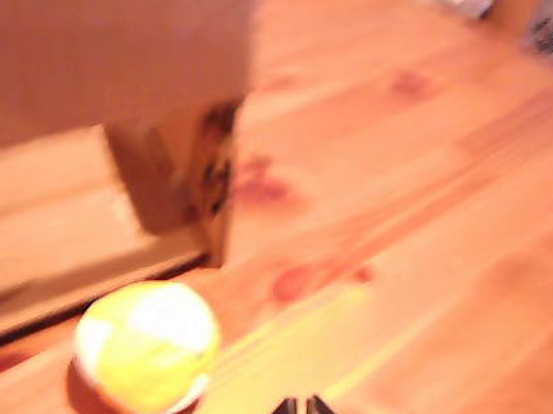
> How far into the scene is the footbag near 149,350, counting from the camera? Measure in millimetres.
Looks like 221 millimetres.
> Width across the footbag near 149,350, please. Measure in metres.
Approximately 0.053 metres.
